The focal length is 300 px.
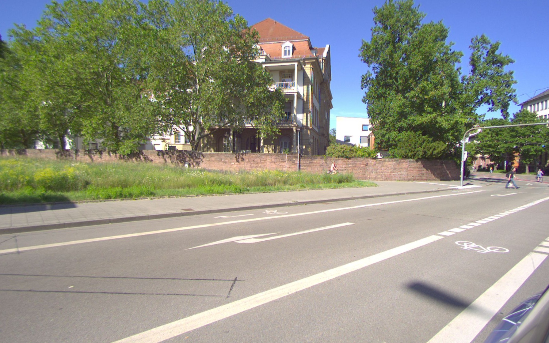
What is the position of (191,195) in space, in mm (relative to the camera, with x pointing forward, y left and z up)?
(12566, 3439, -963)

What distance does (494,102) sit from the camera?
31.8 meters

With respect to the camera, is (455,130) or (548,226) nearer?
(548,226)

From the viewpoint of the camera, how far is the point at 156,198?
11.4 metres

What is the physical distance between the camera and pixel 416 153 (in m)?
32.6

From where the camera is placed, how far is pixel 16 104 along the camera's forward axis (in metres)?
36.2

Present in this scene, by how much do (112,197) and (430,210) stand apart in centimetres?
1149

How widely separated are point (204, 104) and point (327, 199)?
17.4 m

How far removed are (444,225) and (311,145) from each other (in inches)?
1371

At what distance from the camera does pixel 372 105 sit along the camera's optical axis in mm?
39570

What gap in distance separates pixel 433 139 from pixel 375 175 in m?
7.34

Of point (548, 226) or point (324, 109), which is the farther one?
point (324, 109)

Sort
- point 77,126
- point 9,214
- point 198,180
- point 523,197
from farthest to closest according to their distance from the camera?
point 77,126
point 523,197
point 198,180
point 9,214

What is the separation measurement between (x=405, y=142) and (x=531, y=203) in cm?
1948

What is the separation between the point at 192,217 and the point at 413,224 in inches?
246

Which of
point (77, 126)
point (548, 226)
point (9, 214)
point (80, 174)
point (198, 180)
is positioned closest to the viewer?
point (9, 214)

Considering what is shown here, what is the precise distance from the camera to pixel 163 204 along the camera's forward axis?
10181 mm

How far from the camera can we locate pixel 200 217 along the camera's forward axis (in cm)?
893

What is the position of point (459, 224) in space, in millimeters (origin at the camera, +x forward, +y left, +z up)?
(8537, -5129, -1397)

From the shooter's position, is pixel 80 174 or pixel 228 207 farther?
pixel 80 174

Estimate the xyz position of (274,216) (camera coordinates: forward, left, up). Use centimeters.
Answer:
(940, -1, -132)

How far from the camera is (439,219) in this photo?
9.39 m

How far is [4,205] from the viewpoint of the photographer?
8.70 metres
